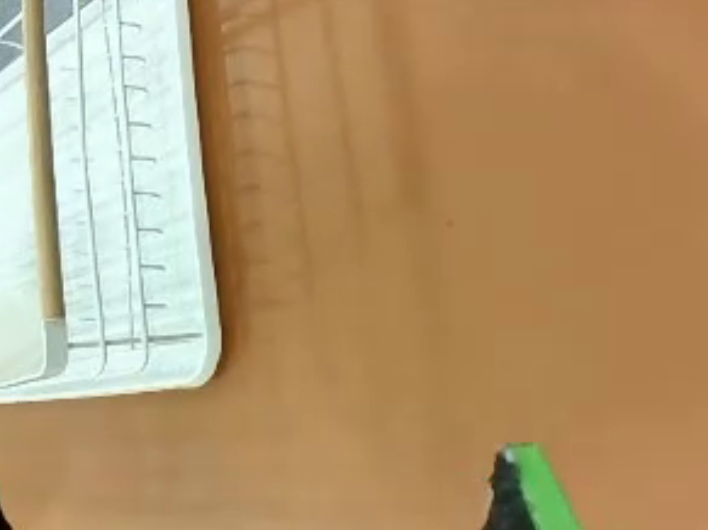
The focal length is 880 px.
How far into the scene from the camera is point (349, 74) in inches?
20.25

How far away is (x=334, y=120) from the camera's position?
522 mm

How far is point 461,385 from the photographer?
0.459m

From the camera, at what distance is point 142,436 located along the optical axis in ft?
2.148

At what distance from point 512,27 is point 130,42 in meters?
0.338

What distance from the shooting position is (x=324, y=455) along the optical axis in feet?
1.724

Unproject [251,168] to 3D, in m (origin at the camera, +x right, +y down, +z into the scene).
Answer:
(-0.066, -0.063, 0.571)

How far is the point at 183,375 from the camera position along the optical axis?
1.909ft

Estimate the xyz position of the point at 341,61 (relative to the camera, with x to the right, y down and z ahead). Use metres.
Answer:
(-0.006, -0.122, 0.518)

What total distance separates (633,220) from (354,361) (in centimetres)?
19.0

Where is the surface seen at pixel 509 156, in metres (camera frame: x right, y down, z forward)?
(0.080, -0.055, 0.440)

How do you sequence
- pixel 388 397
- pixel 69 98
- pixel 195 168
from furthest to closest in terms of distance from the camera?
1. pixel 69 98
2. pixel 195 168
3. pixel 388 397

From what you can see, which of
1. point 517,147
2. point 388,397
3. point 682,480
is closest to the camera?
point 682,480

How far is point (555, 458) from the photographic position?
421 millimetres

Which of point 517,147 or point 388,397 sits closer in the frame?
point 517,147

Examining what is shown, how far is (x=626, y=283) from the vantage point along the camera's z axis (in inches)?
15.62

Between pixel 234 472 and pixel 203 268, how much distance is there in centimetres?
14.0

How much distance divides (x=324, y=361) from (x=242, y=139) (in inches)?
6.35

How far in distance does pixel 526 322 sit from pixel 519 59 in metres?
0.133

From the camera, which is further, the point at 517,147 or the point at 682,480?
the point at 517,147

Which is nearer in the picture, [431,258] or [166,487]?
[431,258]

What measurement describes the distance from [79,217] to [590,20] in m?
0.469

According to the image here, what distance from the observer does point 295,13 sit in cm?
54.6
